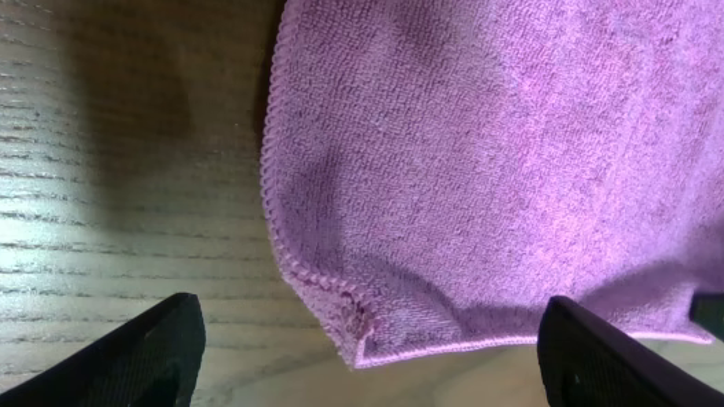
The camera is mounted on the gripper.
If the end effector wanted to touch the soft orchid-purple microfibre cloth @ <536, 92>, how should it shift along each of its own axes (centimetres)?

7.1 to the right, 1.5 up and 11.0 forward

